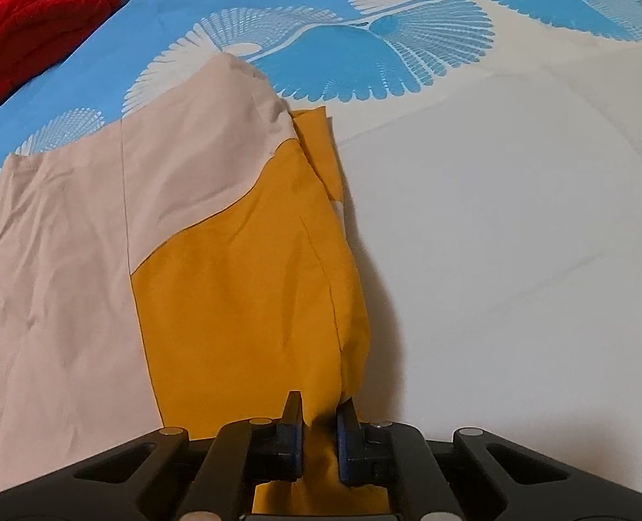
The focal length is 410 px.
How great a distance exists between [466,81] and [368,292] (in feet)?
0.676

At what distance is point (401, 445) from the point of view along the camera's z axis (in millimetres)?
83

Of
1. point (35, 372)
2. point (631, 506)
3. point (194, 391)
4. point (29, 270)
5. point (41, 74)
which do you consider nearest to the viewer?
point (631, 506)

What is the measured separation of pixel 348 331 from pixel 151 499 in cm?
9.6

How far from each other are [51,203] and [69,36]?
2.055ft

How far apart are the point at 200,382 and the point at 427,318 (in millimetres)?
120

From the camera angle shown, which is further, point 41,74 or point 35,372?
point 41,74

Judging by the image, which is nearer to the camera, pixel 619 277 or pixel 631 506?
pixel 631 506

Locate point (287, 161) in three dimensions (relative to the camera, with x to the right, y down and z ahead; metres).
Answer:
(-0.019, -0.056, 0.224)

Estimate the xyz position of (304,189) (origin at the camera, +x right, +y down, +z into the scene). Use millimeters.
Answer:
(-9, -37, 208)

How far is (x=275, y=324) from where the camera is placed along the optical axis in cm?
16.2

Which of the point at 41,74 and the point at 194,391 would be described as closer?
the point at 194,391

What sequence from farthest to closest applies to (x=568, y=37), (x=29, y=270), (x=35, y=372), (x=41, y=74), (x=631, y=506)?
(x=41, y=74) > (x=568, y=37) > (x=29, y=270) > (x=35, y=372) > (x=631, y=506)

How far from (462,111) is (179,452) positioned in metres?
0.291

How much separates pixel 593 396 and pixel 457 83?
254 millimetres

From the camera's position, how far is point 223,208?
22.3 cm

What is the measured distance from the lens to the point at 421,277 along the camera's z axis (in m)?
0.224

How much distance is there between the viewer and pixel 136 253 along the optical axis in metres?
0.216

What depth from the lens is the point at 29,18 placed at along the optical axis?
1.690 feet

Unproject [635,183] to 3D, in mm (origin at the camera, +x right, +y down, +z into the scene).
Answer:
(216, -62, 218)

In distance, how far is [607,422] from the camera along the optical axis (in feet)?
0.510

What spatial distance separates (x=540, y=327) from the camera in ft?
0.627

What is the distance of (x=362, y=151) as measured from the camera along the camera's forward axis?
0.925 ft
